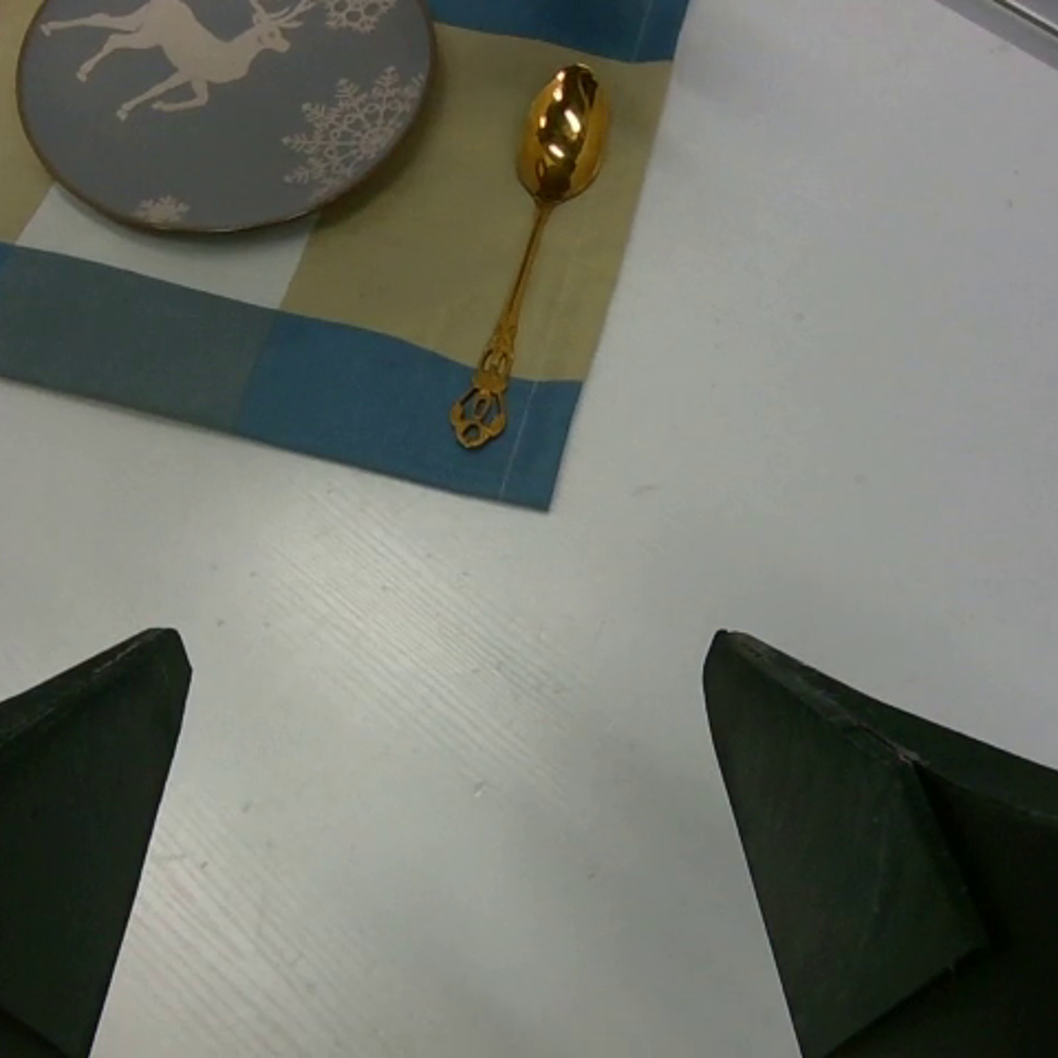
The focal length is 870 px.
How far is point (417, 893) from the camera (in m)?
0.335
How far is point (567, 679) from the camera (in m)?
0.360
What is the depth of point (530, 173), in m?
0.423
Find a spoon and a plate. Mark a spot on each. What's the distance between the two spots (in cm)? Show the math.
Spoon: at (567, 122), depth ≈ 41.4 cm
Plate: at (186, 115), depth ≈ 44.3 cm
Offset across the image ≈ 19.2 cm
Depth offset = 44.3 − 41.4 = 2.9 cm
Total distance = √(offset across the image² + depth offset²) = √(19.2² + 2.9²) = 19.4 cm
